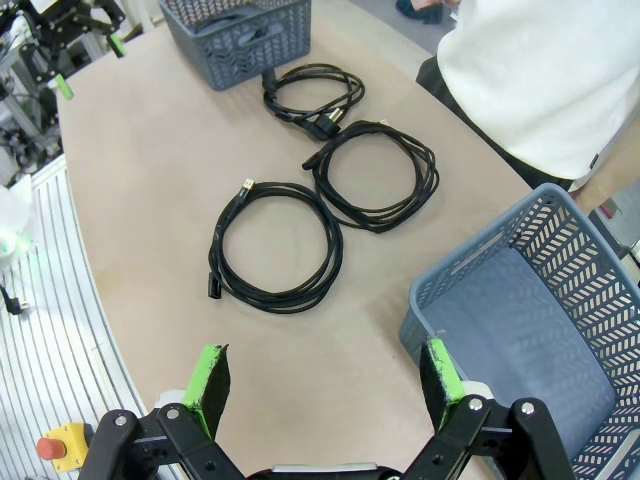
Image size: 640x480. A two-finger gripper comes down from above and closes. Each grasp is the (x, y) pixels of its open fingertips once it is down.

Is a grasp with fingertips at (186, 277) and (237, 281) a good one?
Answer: No

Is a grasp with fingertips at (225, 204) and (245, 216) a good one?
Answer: Yes

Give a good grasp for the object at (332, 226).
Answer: [[316, 232], [344, 223]]

